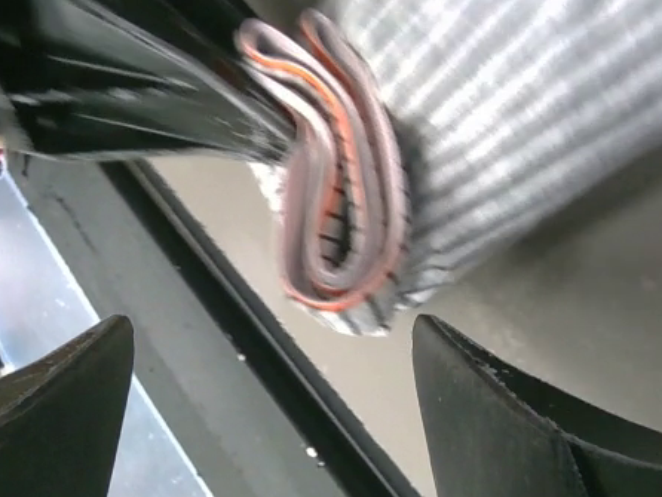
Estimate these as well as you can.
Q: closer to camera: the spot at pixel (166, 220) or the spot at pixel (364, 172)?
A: The spot at pixel (364, 172).
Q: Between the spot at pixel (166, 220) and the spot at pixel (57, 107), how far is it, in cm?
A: About 14.9 cm.
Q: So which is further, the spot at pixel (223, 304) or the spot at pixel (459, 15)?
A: The spot at pixel (223, 304).
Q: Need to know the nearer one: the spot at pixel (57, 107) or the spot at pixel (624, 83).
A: The spot at pixel (624, 83).
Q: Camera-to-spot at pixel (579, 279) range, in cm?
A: About 14.0 cm.
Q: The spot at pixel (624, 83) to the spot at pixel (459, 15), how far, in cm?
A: About 3.5 cm.
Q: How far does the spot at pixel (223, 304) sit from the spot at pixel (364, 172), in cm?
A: About 16.5 cm.
